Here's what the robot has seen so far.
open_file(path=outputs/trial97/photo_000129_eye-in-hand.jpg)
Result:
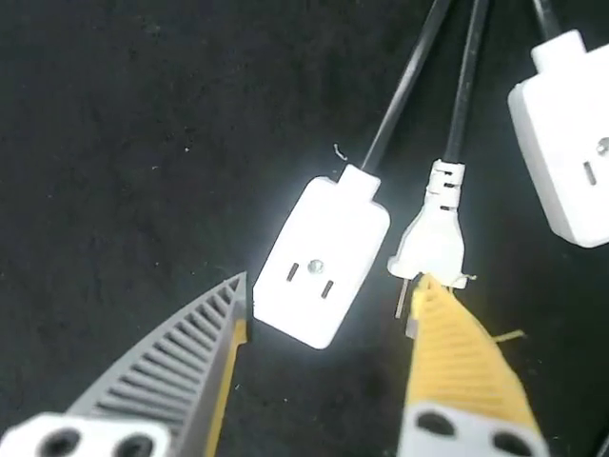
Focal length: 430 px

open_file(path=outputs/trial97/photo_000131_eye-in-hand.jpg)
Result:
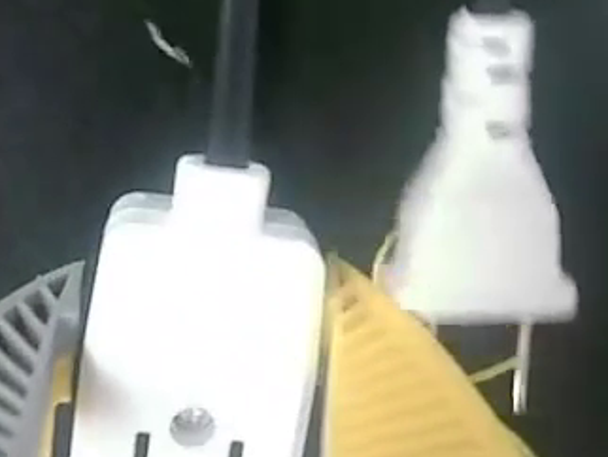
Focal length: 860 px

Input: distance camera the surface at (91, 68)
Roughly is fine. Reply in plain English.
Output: From where the picture was taken, the surface at (91, 68) is about 106 mm away.
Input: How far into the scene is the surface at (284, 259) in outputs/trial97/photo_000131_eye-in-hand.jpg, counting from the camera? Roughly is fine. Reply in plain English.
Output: The distance from the camera to the surface at (284, 259) in outputs/trial97/photo_000131_eye-in-hand.jpg comes out to 102 mm.
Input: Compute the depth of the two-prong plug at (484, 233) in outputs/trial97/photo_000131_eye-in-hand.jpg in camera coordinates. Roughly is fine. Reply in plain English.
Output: Seen from the camera, the two-prong plug at (484, 233) in outputs/trial97/photo_000131_eye-in-hand.jpg lies at a depth of 106 mm.
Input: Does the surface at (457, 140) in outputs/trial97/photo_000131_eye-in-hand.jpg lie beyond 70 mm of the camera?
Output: yes
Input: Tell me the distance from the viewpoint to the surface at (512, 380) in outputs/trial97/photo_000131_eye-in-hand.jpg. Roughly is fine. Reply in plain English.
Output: Along the camera's viewing axis, the surface at (512, 380) in outputs/trial97/photo_000131_eye-in-hand.jpg is 130 mm out.
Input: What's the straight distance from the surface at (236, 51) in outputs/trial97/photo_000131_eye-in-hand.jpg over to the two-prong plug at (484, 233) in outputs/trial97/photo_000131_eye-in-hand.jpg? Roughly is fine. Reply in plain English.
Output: The direct distance between the surface at (236, 51) in outputs/trial97/photo_000131_eye-in-hand.jpg and the two-prong plug at (484, 233) in outputs/trial97/photo_000131_eye-in-hand.jpg works out to 36 mm.
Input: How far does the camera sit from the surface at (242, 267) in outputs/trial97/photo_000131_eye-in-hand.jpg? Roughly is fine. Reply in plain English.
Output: Along the camera's viewing axis, the surface at (242, 267) in outputs/trial97/photo_000131_eye-in-hand.jpg is 102 mm out.
